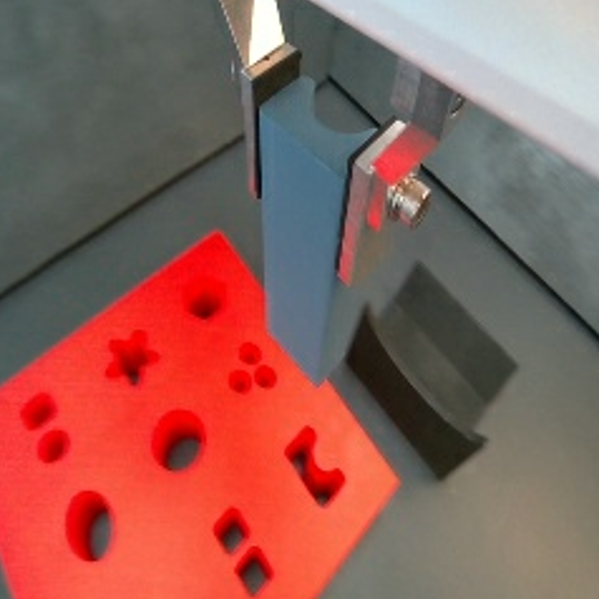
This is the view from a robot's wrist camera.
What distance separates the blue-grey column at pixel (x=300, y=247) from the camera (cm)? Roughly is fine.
roughly 14 cm

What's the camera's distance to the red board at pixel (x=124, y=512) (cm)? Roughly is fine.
roughly 26 cm

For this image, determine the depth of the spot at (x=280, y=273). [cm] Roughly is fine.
roughly 16 cm

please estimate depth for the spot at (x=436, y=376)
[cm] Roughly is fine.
roughly 38 cm

